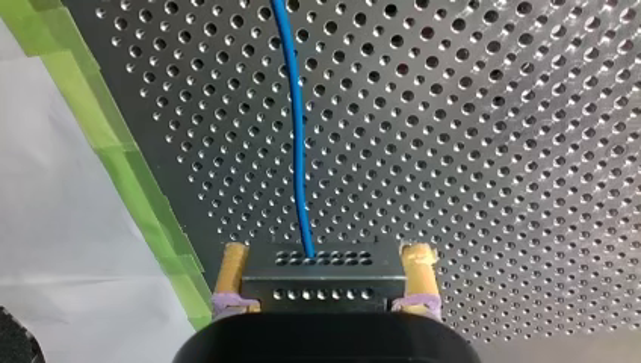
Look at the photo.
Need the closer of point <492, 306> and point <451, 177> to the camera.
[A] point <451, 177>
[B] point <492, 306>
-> [A]
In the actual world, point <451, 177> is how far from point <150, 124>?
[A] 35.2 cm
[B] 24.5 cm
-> [B]
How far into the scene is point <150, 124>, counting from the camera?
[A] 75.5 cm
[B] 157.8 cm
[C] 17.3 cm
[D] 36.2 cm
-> [D]
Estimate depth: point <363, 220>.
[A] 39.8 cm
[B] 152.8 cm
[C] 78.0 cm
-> [A]
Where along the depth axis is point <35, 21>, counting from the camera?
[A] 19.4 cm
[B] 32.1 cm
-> [B]
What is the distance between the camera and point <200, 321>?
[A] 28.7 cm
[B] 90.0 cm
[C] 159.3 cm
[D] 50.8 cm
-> [D]
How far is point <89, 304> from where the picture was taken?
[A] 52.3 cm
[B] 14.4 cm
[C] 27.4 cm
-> [A]
